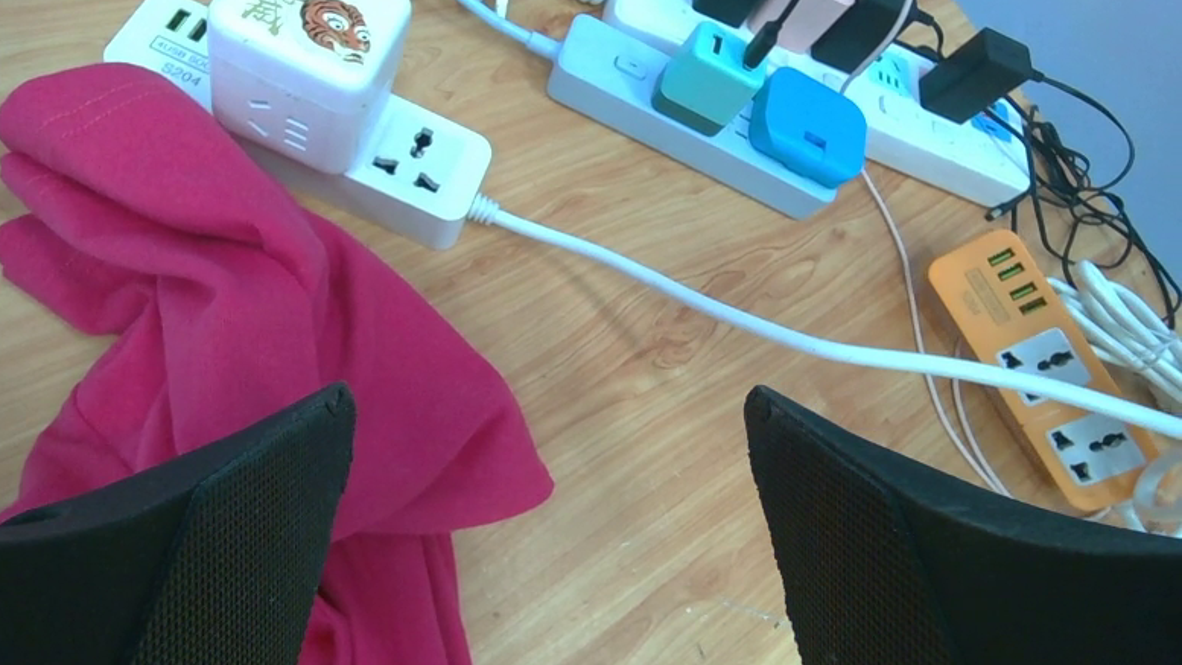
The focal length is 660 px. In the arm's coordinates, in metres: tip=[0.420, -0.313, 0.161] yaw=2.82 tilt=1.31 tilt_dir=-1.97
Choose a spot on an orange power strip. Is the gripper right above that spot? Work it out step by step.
Orange power strip: at (1094, 451)
Where the gripper would land: (468, 468)
Error right in the image: about 0.340 m
Error up in the image: about 0.039 m
Image right, in the arm's axes = (cos(yaw), sin(yaw)) = (cos(2.82), sin(2.82)) = (-0.949, 0.316)
Image up, in the arm's axes = (-sin(yaw), cos(yaw)) = (-0.316, -0.949)
Move = error right * image right + error up * image up = 0.340 * (-0.949, 0.316) + 0.039 * (-0.316, -0.949) = (-0.335, 0.070) m
Target = tip + move = (0.420, -0.313) + (-0.335, 0.070) = (0.085, -0.243) m
Length of the move = sqrt((-0.335)^2 + 0.070^2) = 0.342 m
Lined up (within 0.02 m)? 0.342 >= 0.02, so no
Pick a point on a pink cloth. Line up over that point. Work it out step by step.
Pink cloth: at (168, 248)
Where the gripper would land: (468, 468)
Error right in the image: about -0.105 m
Error up in the image: about 0.055 m
Image right, in the arm's axes = (cos(yaw), sin(yaw)) = (cos(2.82), sin(2.82)) = (-0.949, 0.316)
Image up, in the arm's axes = (-sin(yaw), cos(yaw)) = (-0.316, -0.949)
Move = error right * image right + error up * image up = -0.105 * (-0.949, 0.316) + 0.055 * (-0.316, -0.949) = (0.082, -0.085) m
Target = tip + move = (0.420, -0.313) + (0.082, -0.085) = (0.502, -0.398) m
Length of the move = sqrt(0.082^2 + (-0.085)^2) = 0.118 m
Already lined up (within 0.02 m)? 0.118 >= 0.02, so no
